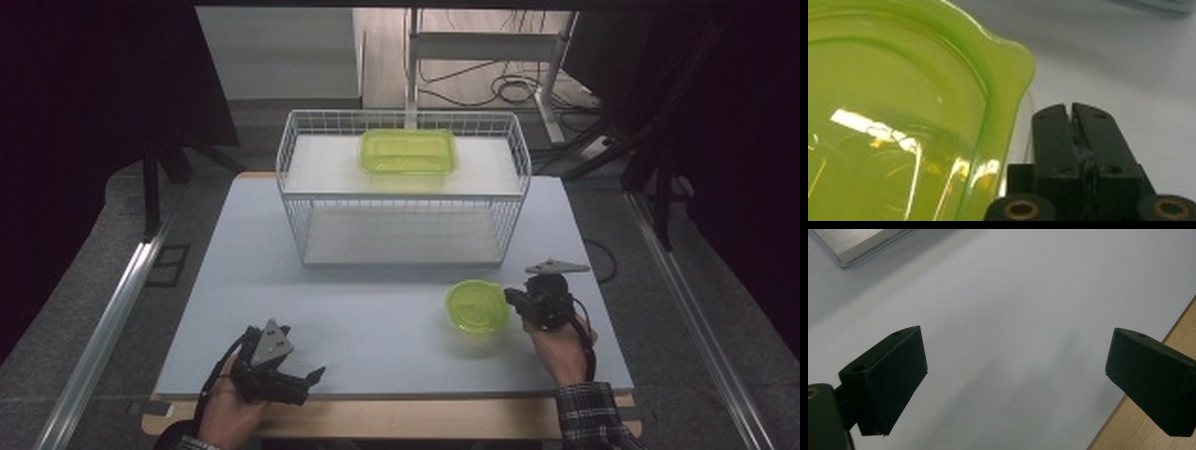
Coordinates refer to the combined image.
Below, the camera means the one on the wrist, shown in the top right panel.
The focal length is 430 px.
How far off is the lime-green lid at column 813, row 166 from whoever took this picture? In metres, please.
0.174 metres
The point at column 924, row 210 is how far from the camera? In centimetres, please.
15.6 centimetres
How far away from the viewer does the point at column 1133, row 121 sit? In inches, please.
6.5 inches
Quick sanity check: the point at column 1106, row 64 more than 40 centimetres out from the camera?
No
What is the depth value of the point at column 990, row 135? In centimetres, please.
16.9 centimetres
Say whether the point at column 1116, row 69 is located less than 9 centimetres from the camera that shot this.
No
